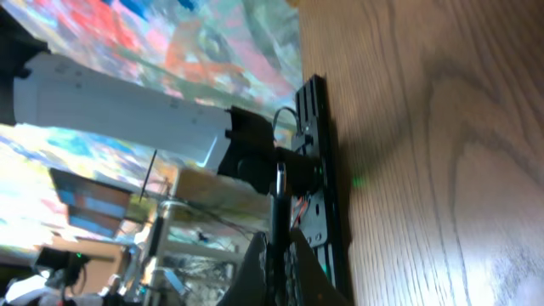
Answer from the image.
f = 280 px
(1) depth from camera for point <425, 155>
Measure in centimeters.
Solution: About 28.3 centimeters.
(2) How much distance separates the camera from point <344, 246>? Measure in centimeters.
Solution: About 33.9 centimeters.
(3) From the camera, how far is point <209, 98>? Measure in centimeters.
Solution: About 106.8 centimeters.
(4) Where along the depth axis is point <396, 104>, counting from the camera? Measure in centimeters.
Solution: About 33.6 centimeters.
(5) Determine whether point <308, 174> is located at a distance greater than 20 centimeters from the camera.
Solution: Yes.
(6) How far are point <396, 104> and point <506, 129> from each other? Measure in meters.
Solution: About 0.124 meters.
